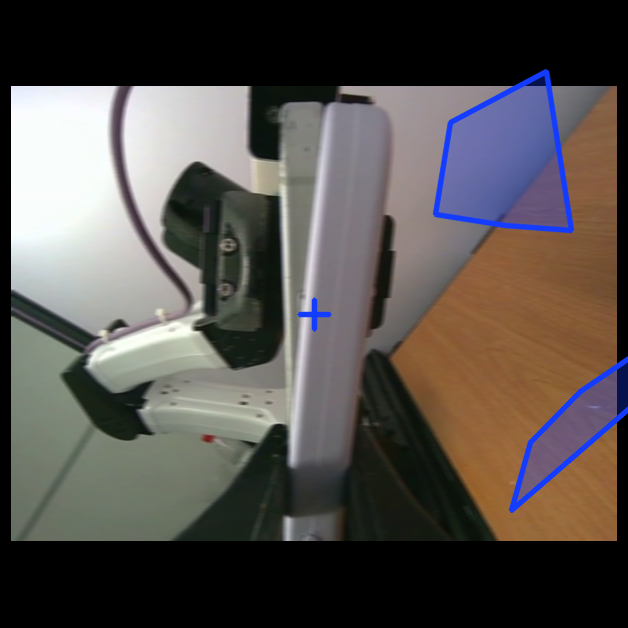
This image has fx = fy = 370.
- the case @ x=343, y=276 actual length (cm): 8
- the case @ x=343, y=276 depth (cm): 7
